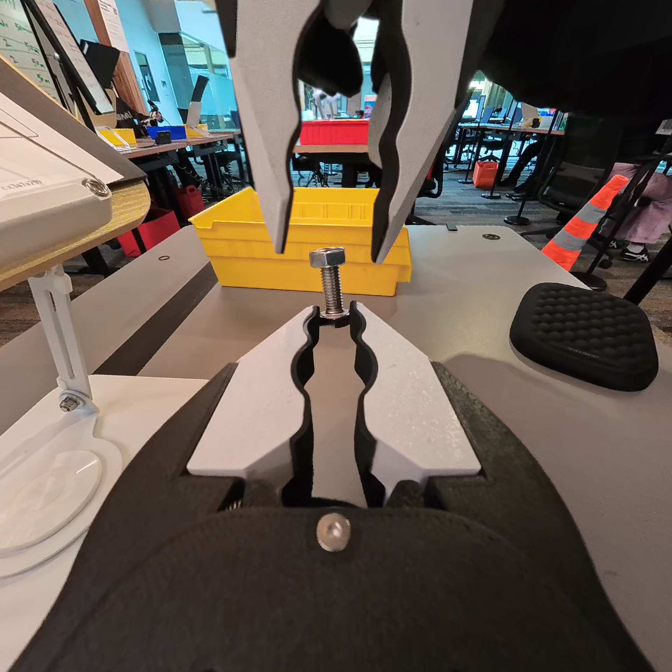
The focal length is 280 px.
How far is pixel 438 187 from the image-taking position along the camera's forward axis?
2202 millimetres

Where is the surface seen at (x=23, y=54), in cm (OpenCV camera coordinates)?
(-85.5, -77.2, 77.2)

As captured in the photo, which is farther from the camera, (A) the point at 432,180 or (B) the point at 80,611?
(A) the point at 432,180

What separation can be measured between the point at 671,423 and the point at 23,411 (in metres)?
0.567

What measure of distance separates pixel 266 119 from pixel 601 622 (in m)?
0.146

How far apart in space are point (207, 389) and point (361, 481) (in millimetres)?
159

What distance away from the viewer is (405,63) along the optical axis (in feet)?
0.328

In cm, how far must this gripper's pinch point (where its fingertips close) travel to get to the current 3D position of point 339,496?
13.5

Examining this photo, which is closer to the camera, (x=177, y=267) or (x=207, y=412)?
(x=207, y=412)

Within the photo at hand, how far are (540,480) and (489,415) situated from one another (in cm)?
1.8

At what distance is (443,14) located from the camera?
93 mm

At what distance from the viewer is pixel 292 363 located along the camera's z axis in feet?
0.308

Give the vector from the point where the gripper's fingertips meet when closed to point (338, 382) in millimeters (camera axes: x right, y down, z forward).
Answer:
(3, 61, 128)

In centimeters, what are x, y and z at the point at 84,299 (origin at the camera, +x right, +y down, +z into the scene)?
(-36.5, -5.4, 41.0)

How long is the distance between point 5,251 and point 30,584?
182 millimetres

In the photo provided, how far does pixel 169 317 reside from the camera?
1.217 ft

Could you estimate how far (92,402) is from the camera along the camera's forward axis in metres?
0.240

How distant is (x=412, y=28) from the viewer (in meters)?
0.093

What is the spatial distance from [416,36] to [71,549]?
30.5 centimetres

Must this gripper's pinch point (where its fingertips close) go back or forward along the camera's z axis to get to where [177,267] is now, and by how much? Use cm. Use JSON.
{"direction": "forward", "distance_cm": 33.9}

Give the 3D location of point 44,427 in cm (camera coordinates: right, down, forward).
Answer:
(-24.2, 7.6, 23.5)

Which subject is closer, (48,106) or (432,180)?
(48,106)

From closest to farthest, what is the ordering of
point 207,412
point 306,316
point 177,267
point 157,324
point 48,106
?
point 207,412 < point 306,316 < point 48,106 < point 157,324 < point 177,267

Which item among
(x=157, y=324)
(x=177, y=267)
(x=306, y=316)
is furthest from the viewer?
(x=177, y=267)

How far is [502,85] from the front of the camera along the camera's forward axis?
221 millimetres

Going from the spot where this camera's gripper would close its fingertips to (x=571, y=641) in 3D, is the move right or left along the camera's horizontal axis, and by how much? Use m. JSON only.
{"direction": "right", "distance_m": 0.032}

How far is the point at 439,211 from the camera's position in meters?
3.231
